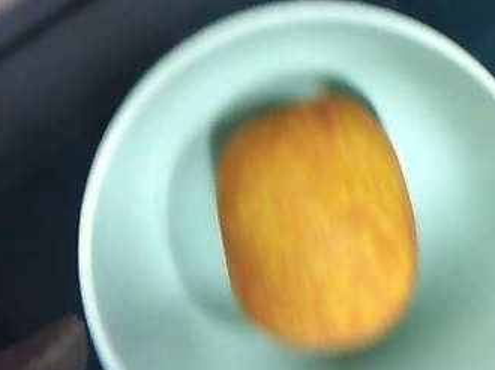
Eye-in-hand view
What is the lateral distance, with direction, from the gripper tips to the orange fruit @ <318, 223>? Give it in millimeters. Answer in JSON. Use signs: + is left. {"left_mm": 6}
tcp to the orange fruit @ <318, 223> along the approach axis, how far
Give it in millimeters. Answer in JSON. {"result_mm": 63}
